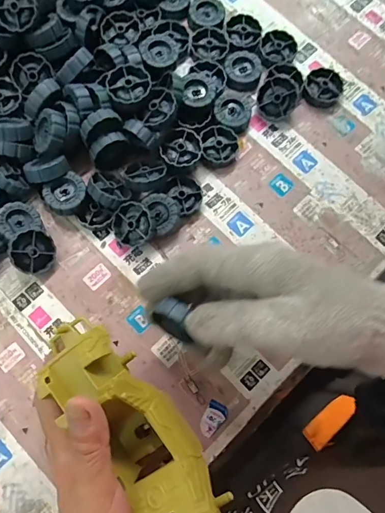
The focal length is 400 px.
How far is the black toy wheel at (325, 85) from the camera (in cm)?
40.9
